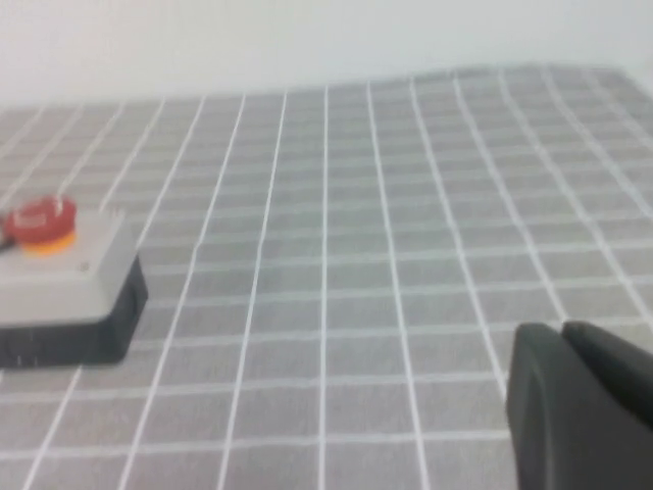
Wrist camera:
**What is the depth value of the surface at (127,428)?**
319 mm

**Roughly how far is the surface at (391,249) from the surface at (193,421) in the actual scene?**
185 mm

**Quick one: depth of the surface at (209,51)?**
705 mm

**Estimate the camera's range to the surface at (471,377).**
329 mm

**I want to know how far the surface at (381,78) is from the camera.**
725 mm

